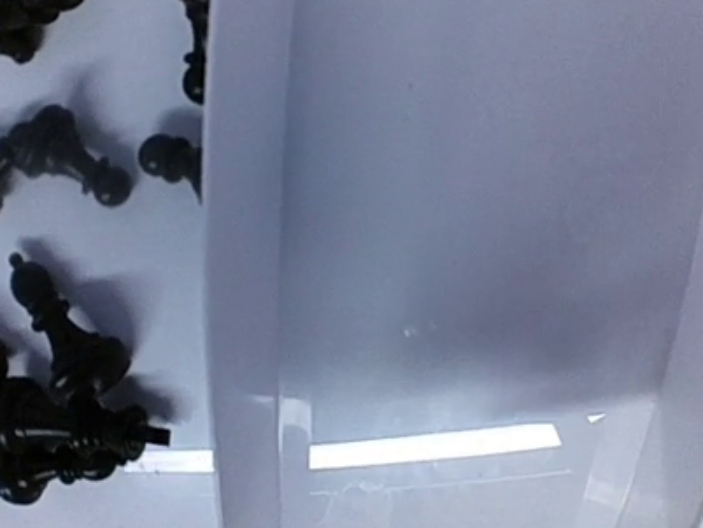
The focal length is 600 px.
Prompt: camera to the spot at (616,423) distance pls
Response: 11.0 centimetres

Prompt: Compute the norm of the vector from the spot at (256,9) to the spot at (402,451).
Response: 9.0 centimetres

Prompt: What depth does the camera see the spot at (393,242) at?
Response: 10.8 centimetres

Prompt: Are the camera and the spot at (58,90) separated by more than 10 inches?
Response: no

